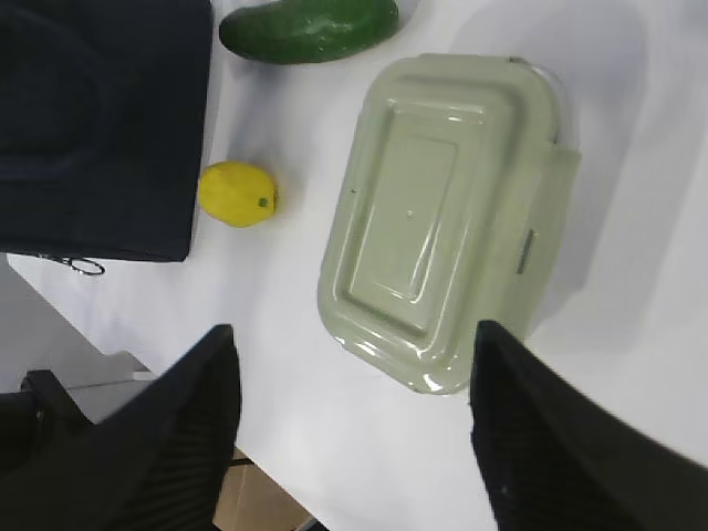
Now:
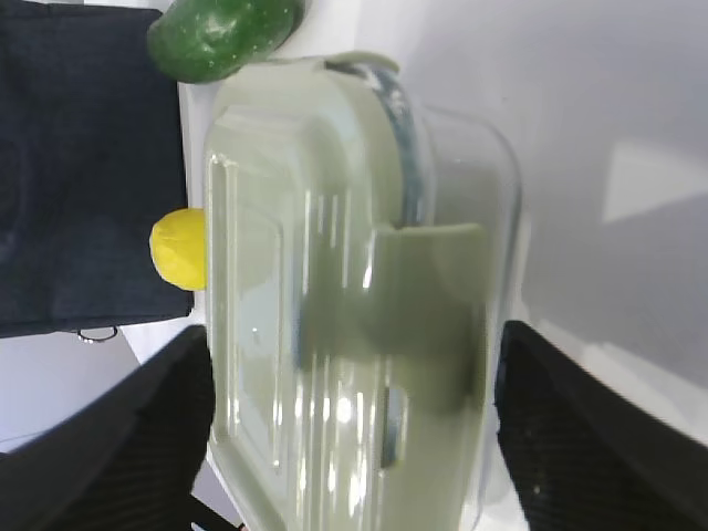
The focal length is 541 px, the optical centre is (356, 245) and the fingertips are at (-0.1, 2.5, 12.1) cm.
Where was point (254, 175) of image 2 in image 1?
[433, 117]
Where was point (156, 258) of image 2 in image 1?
[205, 194]
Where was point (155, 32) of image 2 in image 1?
[258, 16]
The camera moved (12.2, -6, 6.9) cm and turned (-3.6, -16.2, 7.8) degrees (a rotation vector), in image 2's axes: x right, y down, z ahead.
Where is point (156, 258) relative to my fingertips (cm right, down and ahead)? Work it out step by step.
In image 1: (205, 194)
Lens distortion: small
With the camera's turn undone = (205, 194) rotated by (3.6, 16.2, -7.8) degrees = (353, 172)
Shift in x = 353 - 156 = 197 px
Pixels from centre = 353 - 356 = -3 px
Depth = (focal length * move right - pixels from centre * move ahead) / shift = (541 * 12.2 - (-3) * 6.9) / 197 = (6600.2 - (-20.7)) / 197 = 6620.9 / 197 = 33.6 cm
Right of the camera = (x - centre x) * depth / focal length = (156 - 356) * 33.6 / 541 = -12.4 cm
Down from the camera = (y - centre y) * depth / focal length = (258 - 245) * 33.6 / 541 = 0.8 cm
From the fingertips = (right, down, depth) - fingertips = (-12.4, 0.8, 33.6) - (-0.1, 2.5, 12.1) = (-12.3, -1.7, 21.5) cm
Between the fingers? no
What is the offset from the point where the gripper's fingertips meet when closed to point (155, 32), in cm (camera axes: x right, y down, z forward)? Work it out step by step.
In image 1: (258, 16)
Lens distortion: small
With the camera's turn undone = (258, 16) rotated by (3.6, 16.2, -7.8) degrees = (378, -15)
Shift in x = 378 - 155 = 223 px
Pixels from centre = 378 - 356 = 22 px
Depth = (focal length * move right - pixels from centre * move ahead) / shift = (541 * 12.2 - 22 * 6.9) / 223 = (6600.2 - 151.8) / 223 = 6448.4 / 223 = 28.9 cm
Right of the camera ~ -10.6 cm
Down from the camera ~ -11.3 cm
From the fingertips = (right, down, depth) - fingertips = (-10.6, -11.3, 28.9) - (-0.1, 2.5, 12.1) = (-10.5, -13.8, 16.8) cm
Between the fingers? no
